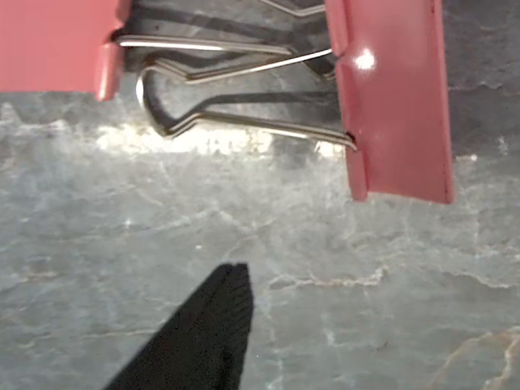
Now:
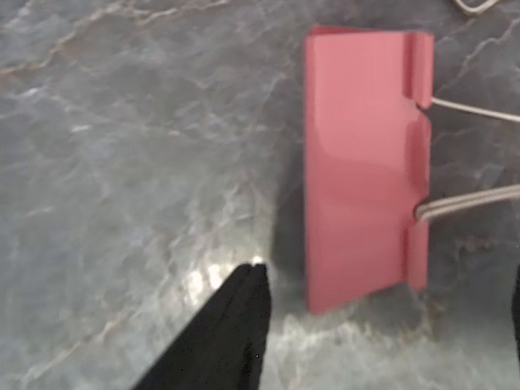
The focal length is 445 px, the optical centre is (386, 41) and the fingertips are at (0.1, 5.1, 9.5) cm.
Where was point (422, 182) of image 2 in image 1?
[121, 14]
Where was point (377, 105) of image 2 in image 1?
out of view
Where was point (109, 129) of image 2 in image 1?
out of view
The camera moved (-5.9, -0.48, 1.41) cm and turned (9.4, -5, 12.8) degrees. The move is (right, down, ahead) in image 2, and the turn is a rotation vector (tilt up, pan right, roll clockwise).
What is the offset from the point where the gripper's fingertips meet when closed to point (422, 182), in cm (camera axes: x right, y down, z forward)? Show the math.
In image 1: (121, 14)
Lens distortion: small
Corrected for the turn = (121, 14) rotated by (-9.4, 5, -12.8) degrees = (176, 140)
Parallax in x = 176 - 422 = -246 px
Pixels from centre = 176 - 386 = -210 px
Depth = (focal length * move right - pixels from centre * move ahead) / parallax = (445 * (-5.9) - (-210) * 1.41) / (-246) = (-2625.5 - (-296.1)) / (-246) = -2329.4 / (-246) = 9.5 cm
Right of the camera: about 0.8 cm
Down from the camera: about 2.8 cm
From the fingertips = (right, down, depth) - fingertips = (0.8, 2.8, 9.5) - (0.1, 5.1, 9.5) = (0.7, -2.3, 0.0) cm
Is that point where the fingertips would close? no
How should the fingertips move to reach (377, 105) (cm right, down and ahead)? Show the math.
In image 1: out of view, so can't triangulate
Estimated depth: about 8.5 cm
Right of the camera = (x - centre x) * depth / focal length = (377 - 386) * 8.5 / 445 = -0.2 cm
Down from the camera = (y - centre y) * depth / focal length = (105 - 41) * 8.5 / 445 = 1.2 cm
From the fingertips = (right, down, depth) - fingertips = (-0.2, 1.2, 8.5) - (0.1, 5.1, 9.5) = (-0.3, -3.9, -1.0) cm
Is that point where the fingertips would close? no
